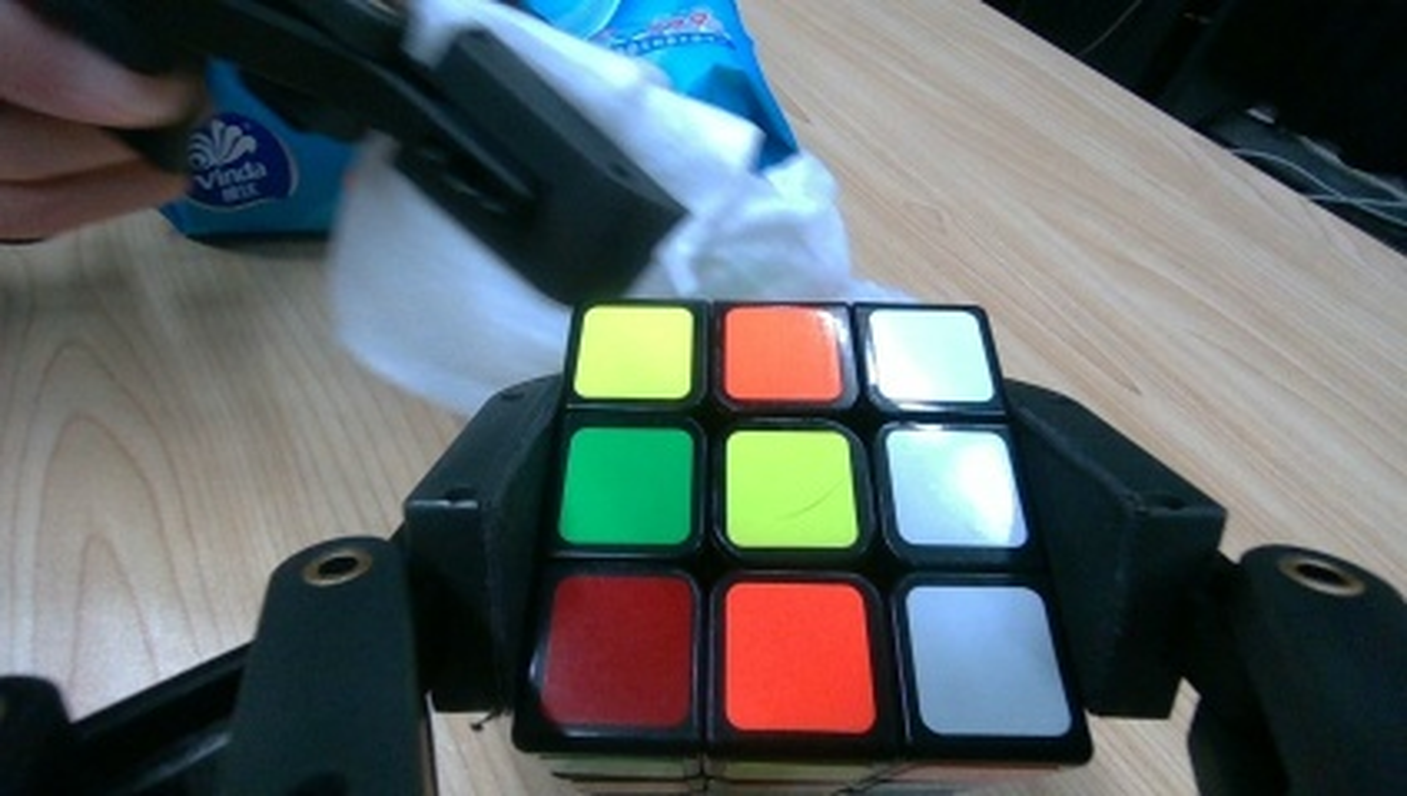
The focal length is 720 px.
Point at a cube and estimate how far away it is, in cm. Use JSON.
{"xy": [798, 538], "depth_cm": 7.0}
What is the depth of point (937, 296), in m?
0.26
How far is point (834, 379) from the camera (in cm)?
8.1
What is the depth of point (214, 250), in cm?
22.6
